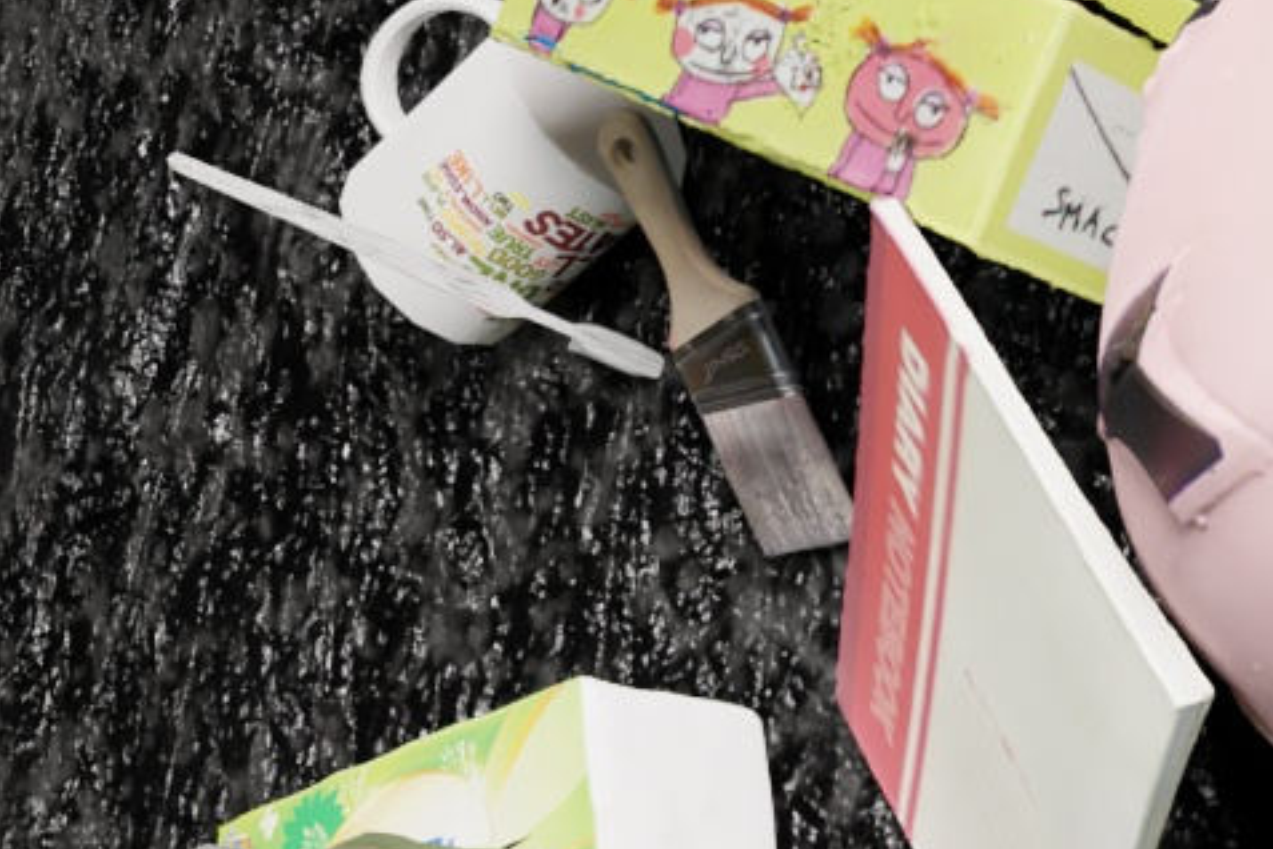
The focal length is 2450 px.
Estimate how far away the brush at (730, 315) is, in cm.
75.1
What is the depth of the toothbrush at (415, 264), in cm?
74.9
